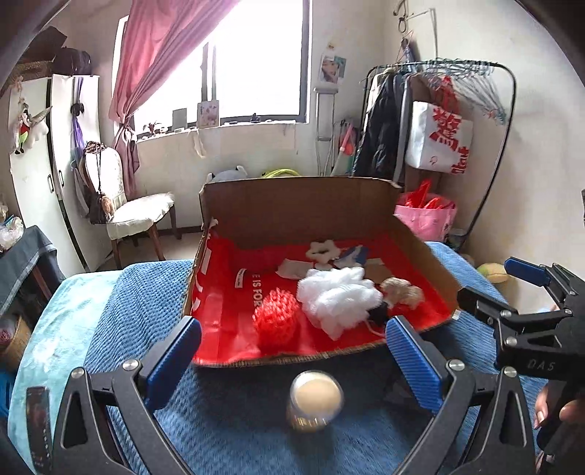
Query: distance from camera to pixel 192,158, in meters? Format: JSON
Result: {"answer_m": 1.589}
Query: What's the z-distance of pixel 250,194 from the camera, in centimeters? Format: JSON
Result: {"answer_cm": 37.6}
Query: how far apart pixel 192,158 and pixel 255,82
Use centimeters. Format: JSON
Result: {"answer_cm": 82.6}
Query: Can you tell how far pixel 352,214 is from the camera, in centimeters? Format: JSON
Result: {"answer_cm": 43.1}
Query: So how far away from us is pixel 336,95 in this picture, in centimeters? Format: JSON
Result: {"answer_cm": 143.8}
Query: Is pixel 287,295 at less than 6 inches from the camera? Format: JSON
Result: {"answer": false}
